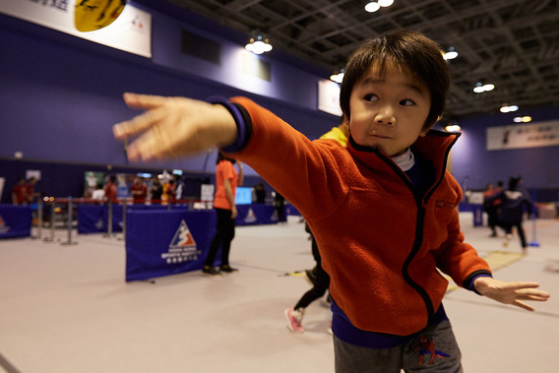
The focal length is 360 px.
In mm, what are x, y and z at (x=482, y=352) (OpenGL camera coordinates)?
(1375, -1127, -2460)

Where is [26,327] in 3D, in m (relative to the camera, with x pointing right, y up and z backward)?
(-1.99, -1.11, -2.82)

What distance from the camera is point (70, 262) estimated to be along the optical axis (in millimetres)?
5499

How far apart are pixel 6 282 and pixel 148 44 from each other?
8149 mm

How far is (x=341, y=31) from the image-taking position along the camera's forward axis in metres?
12.9

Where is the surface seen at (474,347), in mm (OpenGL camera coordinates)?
(1363, -1127, -2536)

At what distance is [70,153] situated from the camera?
1058cm

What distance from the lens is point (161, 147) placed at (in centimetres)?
55

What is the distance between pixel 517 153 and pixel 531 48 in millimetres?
8545

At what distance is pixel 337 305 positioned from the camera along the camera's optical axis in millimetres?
1068

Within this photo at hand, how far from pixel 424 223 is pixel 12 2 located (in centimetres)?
1042

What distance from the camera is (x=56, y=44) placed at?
10248 mm

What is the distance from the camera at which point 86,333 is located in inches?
108

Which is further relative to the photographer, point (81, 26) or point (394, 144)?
point (81, 26)

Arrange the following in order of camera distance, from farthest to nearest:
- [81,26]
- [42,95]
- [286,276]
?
[42,95]
[286,276]
[81,26]

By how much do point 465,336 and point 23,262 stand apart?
5981 millimetres

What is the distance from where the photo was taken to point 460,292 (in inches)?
157

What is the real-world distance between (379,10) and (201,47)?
228 inches

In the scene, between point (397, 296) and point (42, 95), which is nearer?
point (397, 296)

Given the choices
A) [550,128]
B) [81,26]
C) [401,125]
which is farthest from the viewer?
[550,128]

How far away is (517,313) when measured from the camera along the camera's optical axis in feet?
10.9

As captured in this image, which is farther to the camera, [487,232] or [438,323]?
[487,232]

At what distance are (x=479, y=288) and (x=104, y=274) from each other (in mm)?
4744
